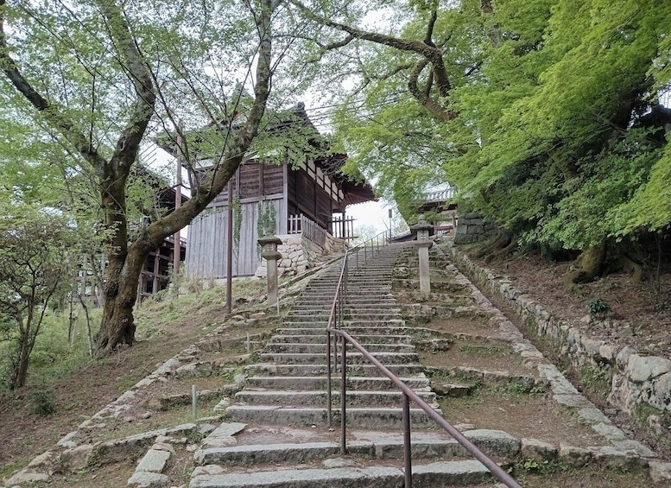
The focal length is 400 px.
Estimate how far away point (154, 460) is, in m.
3.479
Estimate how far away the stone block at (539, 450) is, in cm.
362.1
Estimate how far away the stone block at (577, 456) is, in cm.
351.8
